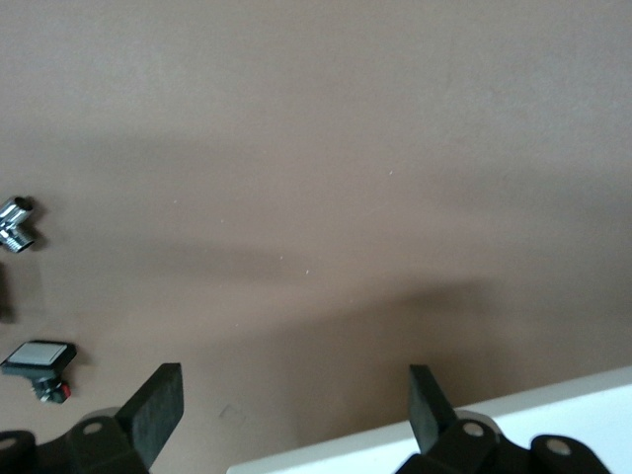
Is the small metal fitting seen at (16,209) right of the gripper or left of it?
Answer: Left.
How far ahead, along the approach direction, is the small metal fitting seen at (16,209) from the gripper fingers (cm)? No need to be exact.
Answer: Approximately 16 centimetres.
